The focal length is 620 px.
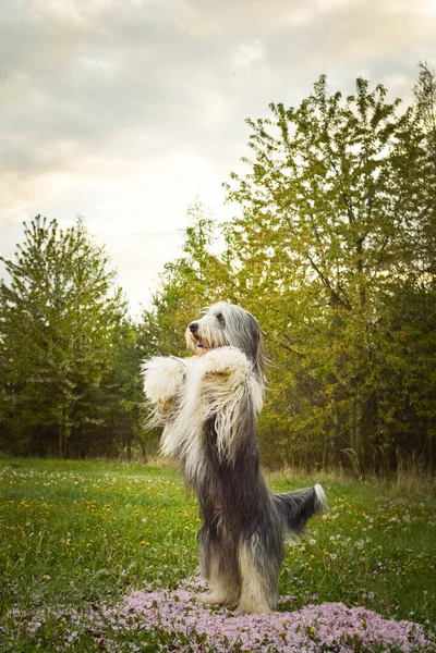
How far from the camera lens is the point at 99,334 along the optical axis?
92.5 feet

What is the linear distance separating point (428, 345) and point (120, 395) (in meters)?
17.2

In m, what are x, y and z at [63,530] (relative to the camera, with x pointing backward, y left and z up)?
(-7.08, 1.76, -2.33)

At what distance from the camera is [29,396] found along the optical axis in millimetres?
25906

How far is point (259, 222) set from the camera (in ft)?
53.5

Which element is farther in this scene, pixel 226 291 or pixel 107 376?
pixel 107 376

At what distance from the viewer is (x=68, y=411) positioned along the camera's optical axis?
26.5 m

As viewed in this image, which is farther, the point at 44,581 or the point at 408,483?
the point at 408,483

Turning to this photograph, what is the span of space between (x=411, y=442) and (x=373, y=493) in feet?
23.4

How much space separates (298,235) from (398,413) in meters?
6.15

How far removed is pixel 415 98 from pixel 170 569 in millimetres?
14096

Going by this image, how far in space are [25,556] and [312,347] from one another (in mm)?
10565

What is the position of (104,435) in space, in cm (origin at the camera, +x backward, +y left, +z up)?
(-3002, 550, -529)

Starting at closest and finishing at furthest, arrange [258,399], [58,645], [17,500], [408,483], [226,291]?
1. [58,645]
2. [258,399]
3. [17,500]
4. [408,483]
5. [226,291]

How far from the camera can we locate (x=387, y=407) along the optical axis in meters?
17.6

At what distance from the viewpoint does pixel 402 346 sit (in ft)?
48.8

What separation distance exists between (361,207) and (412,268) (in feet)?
7.35

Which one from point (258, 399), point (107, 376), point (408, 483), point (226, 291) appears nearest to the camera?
point (258, 399)

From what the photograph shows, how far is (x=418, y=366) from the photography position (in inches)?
576

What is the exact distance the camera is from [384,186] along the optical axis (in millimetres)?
16078

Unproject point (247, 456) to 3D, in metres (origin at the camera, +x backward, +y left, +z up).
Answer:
(-4.65, -0.22, -0.97)

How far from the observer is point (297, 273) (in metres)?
15.8

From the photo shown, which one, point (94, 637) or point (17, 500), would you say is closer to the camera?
point (94, 637)
